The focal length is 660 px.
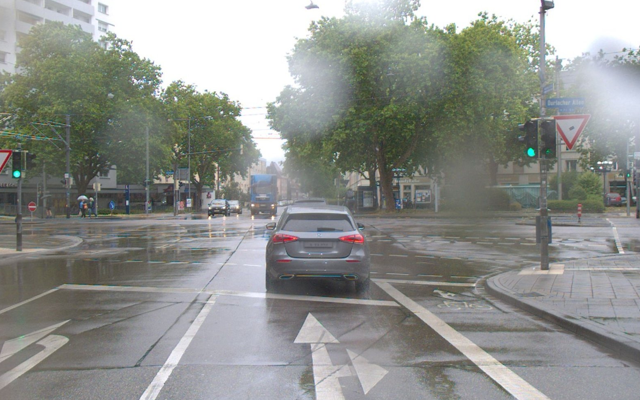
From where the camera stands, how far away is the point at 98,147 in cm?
7435

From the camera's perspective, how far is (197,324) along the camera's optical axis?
823 cm

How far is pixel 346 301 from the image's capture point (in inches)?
408

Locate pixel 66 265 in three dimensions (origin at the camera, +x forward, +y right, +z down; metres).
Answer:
(52.62, -20.39, 5.01)

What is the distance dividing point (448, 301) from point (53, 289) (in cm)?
699

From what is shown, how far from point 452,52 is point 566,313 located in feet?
155

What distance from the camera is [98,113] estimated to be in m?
71.1

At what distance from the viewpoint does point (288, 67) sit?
72.7m

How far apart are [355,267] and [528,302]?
2.62m

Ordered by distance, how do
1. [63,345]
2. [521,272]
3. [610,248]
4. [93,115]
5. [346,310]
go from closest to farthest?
[63,345] < [346,310] < [521,272] < [610,248] < [93,115]

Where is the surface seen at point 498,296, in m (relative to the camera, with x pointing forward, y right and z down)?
(10.52, 2.80, 1.45)

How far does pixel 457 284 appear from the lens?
40.8 ft

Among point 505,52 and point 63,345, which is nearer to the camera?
point 63,345

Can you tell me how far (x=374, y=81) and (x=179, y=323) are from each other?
191 feet

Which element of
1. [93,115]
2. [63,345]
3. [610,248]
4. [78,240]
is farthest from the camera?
[93,115]

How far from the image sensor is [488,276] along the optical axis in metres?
14.3

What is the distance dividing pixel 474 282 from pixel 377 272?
3126 mm

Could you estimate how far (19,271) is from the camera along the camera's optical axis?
20.6m

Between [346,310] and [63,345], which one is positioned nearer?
[63,345]

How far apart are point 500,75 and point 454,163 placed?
40.1ft

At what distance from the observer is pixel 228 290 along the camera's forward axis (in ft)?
37.1

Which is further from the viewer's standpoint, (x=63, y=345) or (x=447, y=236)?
(x=447, y=236)

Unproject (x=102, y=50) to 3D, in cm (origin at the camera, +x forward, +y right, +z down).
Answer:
(7686, -2561, -1673)
